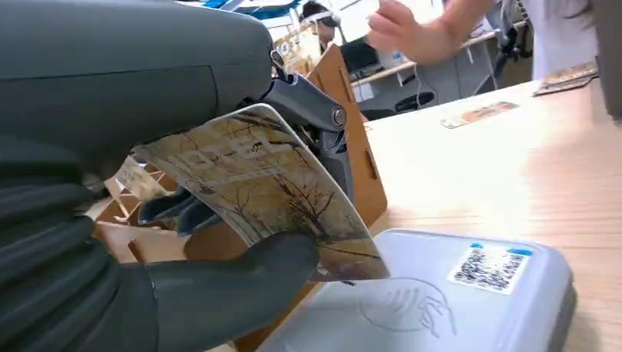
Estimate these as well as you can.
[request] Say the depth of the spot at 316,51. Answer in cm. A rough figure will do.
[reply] Around 24 cm
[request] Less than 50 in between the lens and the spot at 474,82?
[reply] No
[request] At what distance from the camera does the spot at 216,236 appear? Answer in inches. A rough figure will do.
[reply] Around 7 in
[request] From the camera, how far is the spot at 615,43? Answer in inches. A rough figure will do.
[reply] Around 9 in
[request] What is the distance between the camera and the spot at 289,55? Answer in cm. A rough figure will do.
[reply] Around 26 cm
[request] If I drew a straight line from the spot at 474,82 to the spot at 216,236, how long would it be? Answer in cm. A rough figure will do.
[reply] Around 251 cm
